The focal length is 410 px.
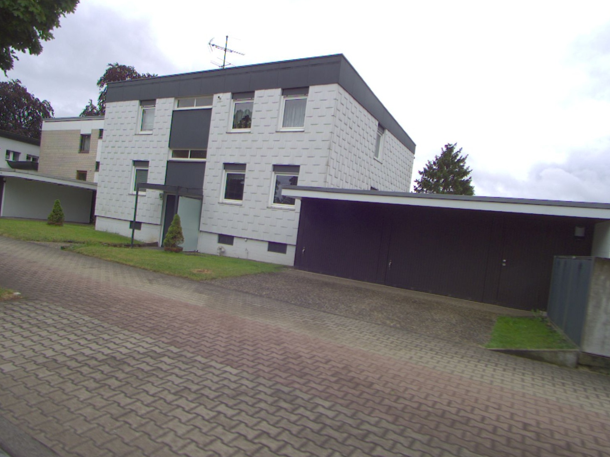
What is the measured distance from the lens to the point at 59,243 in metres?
14.0

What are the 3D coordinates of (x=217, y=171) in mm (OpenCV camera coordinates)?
(-3565, -2218, 16512)

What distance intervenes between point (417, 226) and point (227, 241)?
7.95m

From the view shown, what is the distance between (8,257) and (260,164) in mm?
8764

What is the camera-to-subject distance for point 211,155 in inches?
658

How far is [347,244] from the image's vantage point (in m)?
12.1

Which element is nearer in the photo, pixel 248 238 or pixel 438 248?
pixel 438 248

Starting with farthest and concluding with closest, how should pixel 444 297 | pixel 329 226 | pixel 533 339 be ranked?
pixel 329 226 > pixel 444 297 > pixel 533 339

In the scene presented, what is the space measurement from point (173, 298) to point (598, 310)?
6.30 m

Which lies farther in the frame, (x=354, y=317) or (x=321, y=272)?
(x=321, y=272)

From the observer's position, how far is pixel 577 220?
9.34 m

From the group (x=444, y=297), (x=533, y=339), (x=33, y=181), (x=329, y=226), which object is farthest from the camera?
(x=33, y=181)

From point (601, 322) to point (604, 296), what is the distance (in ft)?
1.08

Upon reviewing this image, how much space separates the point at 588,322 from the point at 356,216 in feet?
22.7

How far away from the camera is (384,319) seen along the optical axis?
7396mm

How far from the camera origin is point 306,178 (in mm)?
14601

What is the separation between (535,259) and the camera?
32.8 feet

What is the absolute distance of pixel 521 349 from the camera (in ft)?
20.4

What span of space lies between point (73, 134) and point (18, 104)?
4070 cm

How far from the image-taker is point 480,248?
10536mm

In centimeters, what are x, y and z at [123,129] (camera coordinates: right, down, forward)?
(-882, -461, 1946)

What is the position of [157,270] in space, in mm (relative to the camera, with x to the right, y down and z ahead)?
(-3574, 973, 9676)
